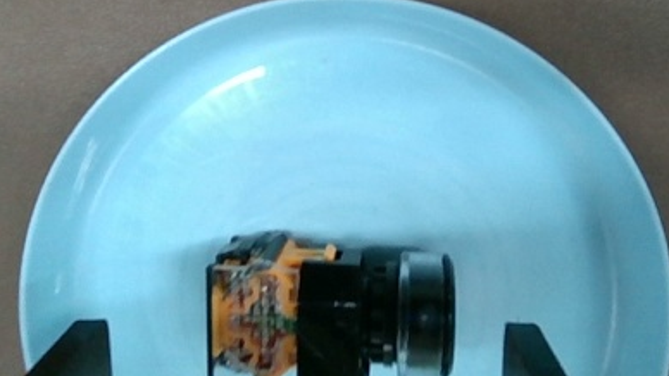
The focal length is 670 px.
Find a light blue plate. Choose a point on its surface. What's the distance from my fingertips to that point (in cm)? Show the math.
Where the fingertips would meet: at (306, 360), depth: about 16.4 cm
Light blue plate: at (349, 118), depth: about 19.4 cm
Ahead = object depth - fingertip depth = 19.4 - 16.4 = 3.0 cm
Right of the fingertips: about 1.0 cm
Down from the fingertips: about -5.9 cm
Straight-line distance = sqrt(ahead^2 + right^2 + down^2) = sqrt(3.0^2 + 1.0^2 + (-5.9)^2) = 6.7 cm
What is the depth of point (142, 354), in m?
0.20
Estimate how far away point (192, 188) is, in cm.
19.9
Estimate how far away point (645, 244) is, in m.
0.19
